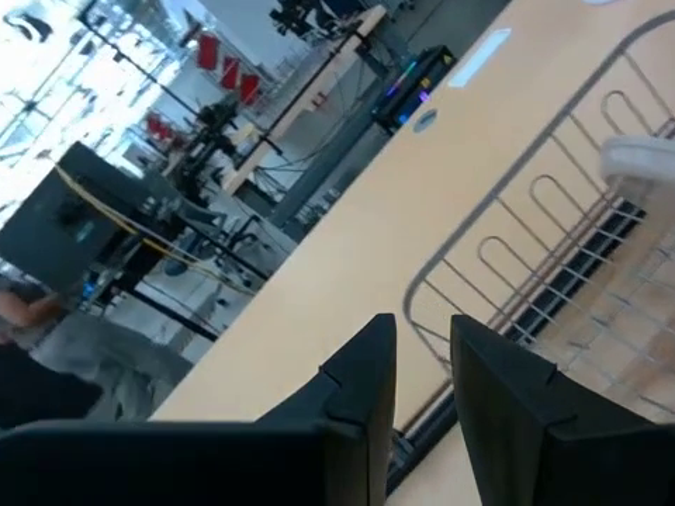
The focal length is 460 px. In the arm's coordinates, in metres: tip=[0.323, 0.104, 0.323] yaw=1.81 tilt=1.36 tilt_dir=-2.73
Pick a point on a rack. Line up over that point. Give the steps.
Rack: at (557, 267)
Spot straight below the gripper: below the image
Error right in the image ≈ 0.003 m
Error up in the image ≈ 0.331 m
Image right, in the arm's axes = (cos(yaw), sin(yaw)) = (cos(1.81), sin(1.81)) = (-0.237, 0.972)
Image up, in the arm's axes = (-sin(yaw), cos(yaw)) = (-0.972, -0.237)
Move = error right · image right + error up · image up = 0.003 · (-0.237, 0.972) + 0.331 · (-0.972, -0.237) = (-0.322, -0.076) m
Target = tip + move = (0.323, 0.104) + (-0.322, -0.076) = (0.001, 0.028) m
Length of the move = √((-0.322)² + (-0.076)²) = 0.331 m
Lined up to begin with (within 0.02 m)? 0.331 ≥ 0.02, so no
